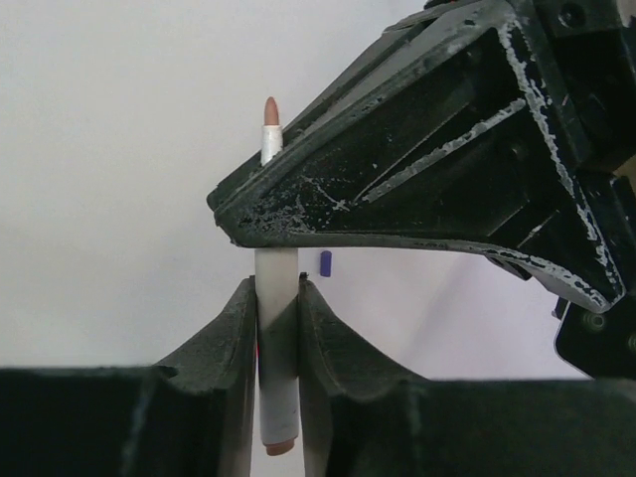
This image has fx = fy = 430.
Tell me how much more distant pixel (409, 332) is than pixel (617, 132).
~24.5 inches.

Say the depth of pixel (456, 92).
~4.6 inches.

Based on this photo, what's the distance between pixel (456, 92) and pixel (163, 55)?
~10.5 inches.

